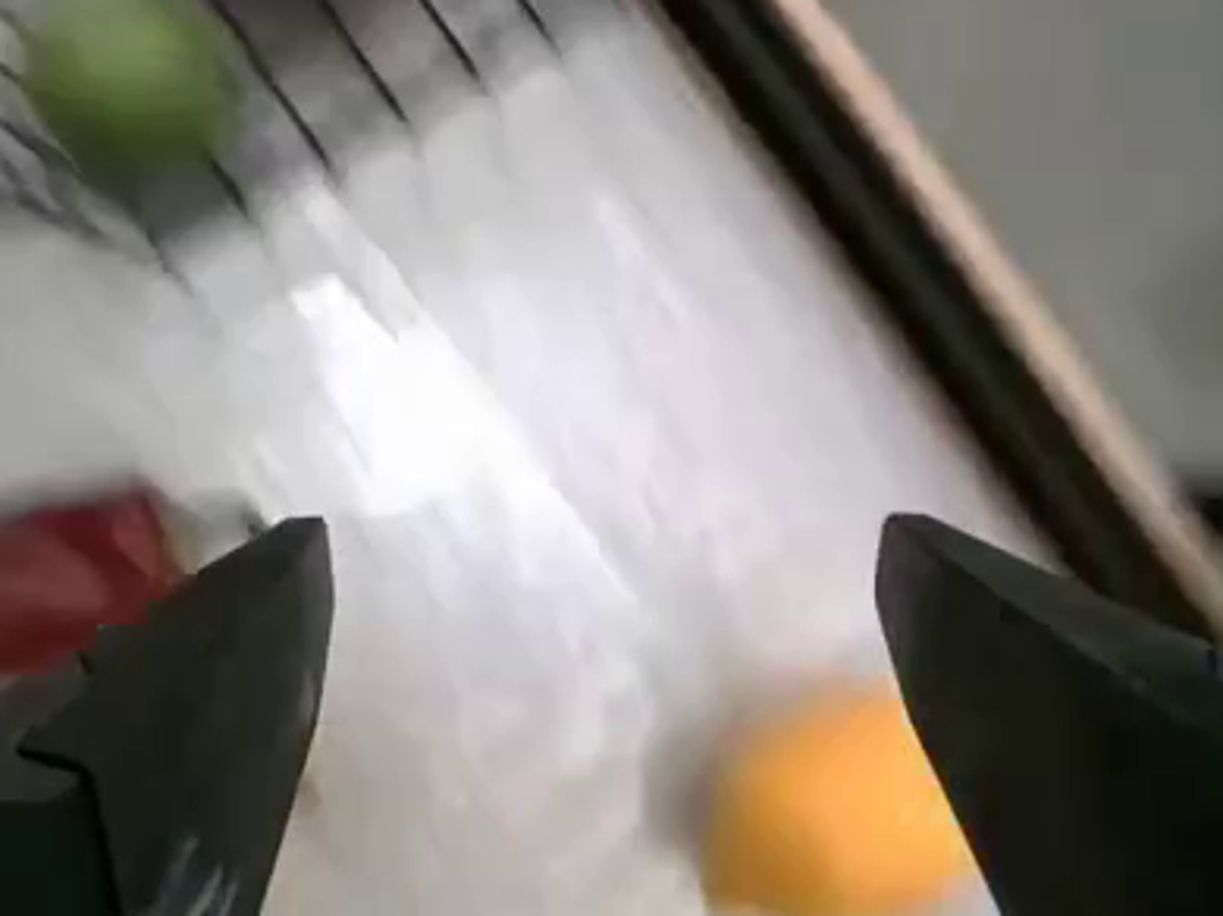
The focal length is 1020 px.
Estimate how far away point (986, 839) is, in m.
0.088
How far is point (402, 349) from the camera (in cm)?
28.0
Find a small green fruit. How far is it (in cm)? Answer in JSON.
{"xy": [127, 70], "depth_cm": 24.7}
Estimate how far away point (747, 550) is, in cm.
28.1
